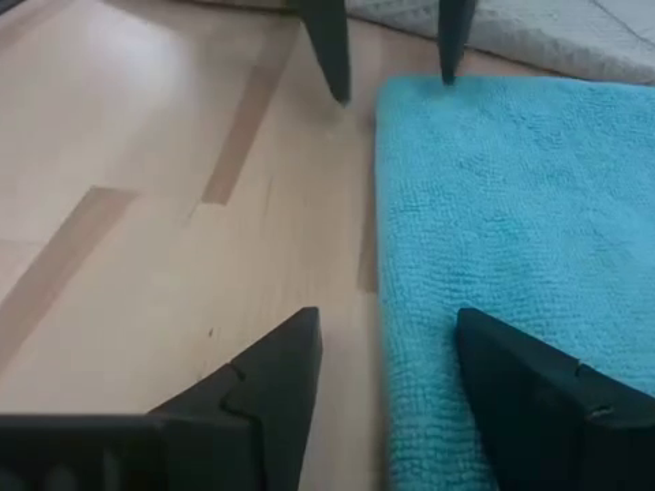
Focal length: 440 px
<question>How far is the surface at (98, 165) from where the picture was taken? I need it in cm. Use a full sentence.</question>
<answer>The camera is separated from the surface at (98, 165) by 13.8 cm.</answer>
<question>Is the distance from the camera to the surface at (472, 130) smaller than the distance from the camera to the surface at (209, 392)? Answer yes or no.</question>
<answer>No</answer>
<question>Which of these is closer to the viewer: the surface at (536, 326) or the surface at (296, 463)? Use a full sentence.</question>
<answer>Comparing the surface at (536, 326) with the surface at (296, 463), the nearer to the camera is the surface at (296, 463).</answer>
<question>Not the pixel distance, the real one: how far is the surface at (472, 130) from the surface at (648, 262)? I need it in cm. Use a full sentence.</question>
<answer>Taking depth into account, the surface at (472, 130) and the surface at (648, 262) are 7.1 cm apart.</answer>
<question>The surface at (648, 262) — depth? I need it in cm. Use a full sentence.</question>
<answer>In this image, the depth of the surface at (648, 262) is roughly 12.3 cm.</answer>
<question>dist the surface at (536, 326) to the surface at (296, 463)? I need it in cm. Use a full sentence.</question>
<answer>distance from the surface at (536, 326) to the surface at (296, 463) is roughly 6.6 cm</answer>
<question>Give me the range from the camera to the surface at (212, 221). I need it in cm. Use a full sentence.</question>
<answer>The range from the camera to the surface at (212, 221) is 12.7 cm.</answer>
